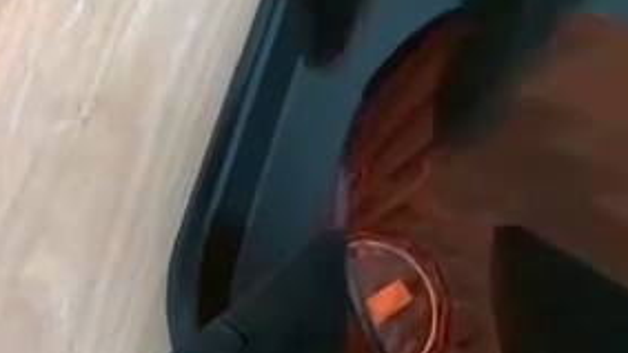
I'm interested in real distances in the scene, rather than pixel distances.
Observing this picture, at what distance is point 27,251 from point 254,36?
0.369 ft

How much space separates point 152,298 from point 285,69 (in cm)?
9.9

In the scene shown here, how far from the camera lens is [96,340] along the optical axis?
247 mm

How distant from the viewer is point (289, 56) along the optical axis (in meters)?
0.284

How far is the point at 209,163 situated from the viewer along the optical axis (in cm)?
25.7

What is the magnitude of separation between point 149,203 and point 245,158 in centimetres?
3.8

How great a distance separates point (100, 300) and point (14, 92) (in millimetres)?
83

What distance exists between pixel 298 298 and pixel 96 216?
0.194 metres

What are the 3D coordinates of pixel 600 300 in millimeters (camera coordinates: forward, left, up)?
(77, -31, -13)

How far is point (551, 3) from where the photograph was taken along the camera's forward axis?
101mm

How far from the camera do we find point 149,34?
281mm

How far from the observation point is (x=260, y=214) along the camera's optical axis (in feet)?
0.877

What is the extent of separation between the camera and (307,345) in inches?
2.76

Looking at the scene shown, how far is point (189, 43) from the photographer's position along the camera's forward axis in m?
0.283

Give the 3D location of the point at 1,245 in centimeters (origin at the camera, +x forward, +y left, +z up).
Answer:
(24.9, 10.6, -2.3)

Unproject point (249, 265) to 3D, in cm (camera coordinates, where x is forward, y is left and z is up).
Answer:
(26.2, 2.3, -3.2)

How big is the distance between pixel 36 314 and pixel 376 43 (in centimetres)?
16.3

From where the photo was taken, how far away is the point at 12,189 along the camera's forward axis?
25.5 cm
